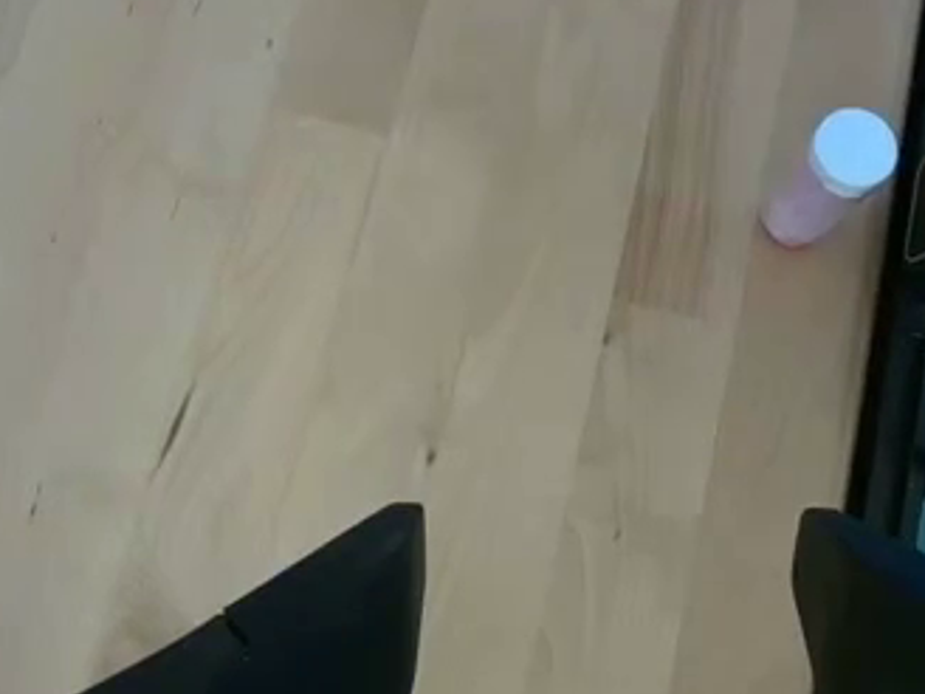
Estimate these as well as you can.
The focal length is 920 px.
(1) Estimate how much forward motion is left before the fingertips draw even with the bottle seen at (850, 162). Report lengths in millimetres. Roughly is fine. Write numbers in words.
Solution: one hundred ninety-four millimetres
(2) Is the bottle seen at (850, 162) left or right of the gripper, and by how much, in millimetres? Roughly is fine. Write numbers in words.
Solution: right: eighty-eight millimetres
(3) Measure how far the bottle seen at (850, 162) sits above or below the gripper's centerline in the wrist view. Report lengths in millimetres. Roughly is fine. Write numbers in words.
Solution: up: twenty-eight millimetres
